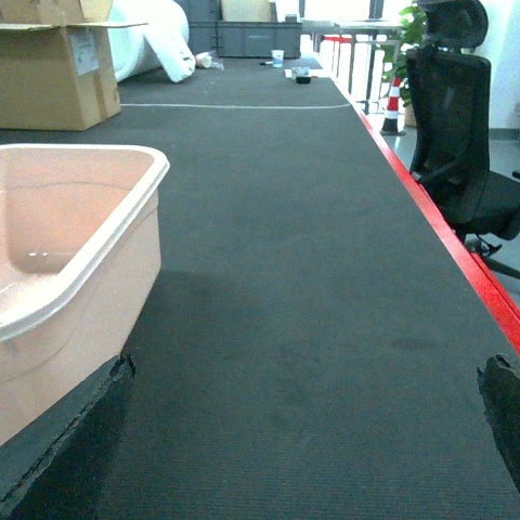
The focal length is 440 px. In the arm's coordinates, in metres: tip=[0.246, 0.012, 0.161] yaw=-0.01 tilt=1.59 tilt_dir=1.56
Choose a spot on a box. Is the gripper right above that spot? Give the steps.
Box: at (42, 314)
Where the gripper would land: below the picture
Error right in the picture ≈ -0.132 m
Error up in the picture ≈ 0.117 m
Picture right, in the arm's axes = (cos(yaw), sin(yaw)) = (cos(-0.01), sin(-0.01)) = (1.000, -0.010)
Picture up, in the arm's axes = (-sin(yaw), cos(yaw)) = (0.010, 1.000)
Move = error right · picture right + error up · picture up = -0.132 · (1.000, -0.010) + 0.117 · (0.010, 1.000) = (-0.131, 0.118) m
New position = tip + move = (0.246, 0.012) + (-0.131, 0.118) = (0.115, 0.130) m
Distance to move = √((-0.131)² + 0.118²) = 0.176 m
Lined up (within 0.02 m)? 0.176 ≥ 0.02, so no
